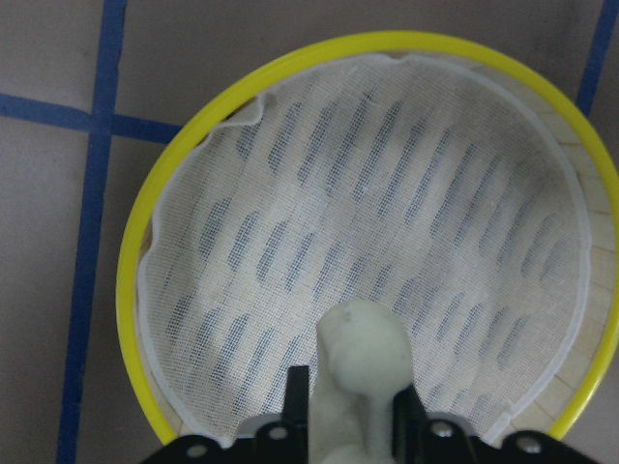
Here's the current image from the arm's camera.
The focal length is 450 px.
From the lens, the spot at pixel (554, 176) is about 212 mm away.
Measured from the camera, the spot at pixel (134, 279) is 178 mm away.
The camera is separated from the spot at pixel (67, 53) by 204 mm.
